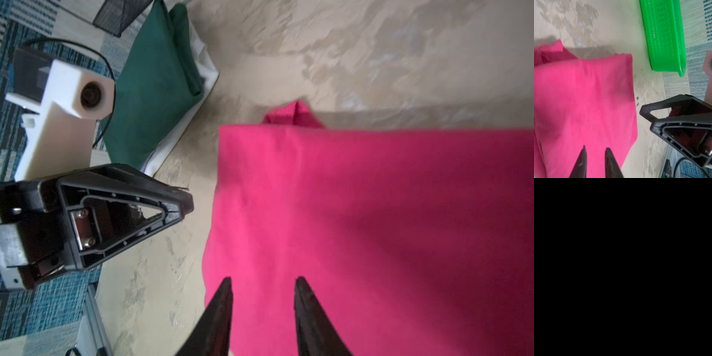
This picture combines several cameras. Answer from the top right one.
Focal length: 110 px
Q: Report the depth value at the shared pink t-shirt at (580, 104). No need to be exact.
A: Roughly 5in.
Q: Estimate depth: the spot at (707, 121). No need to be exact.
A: Roughly 6in.
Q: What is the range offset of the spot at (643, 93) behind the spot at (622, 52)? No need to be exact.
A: Roughly 4in.
